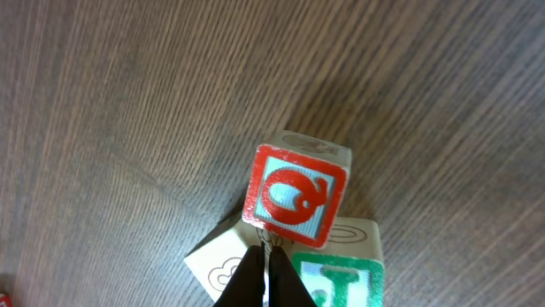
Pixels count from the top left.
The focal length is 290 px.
> Which is closest to the camera between the red-framed block at pixel (x=295, y=198) and the spot at pixel (x=65, y=70)?
A. the red-framed block at pixel (x=295, y=198)
B. the spot at pixel (x=65, y=70)
A
> Work out how far the red-framed block at pixel (x=295, y=198) is from the spot at pixel (x=65, y=70).
A. 139 millimetres
B. 64 millimetres
C. 656 millimetres
D. 302 millimetres
A
> please estimate depth for the plain-faced block at pixel (x=218, y=262)
A. 50 millimetres
B. 107 millimetres
B
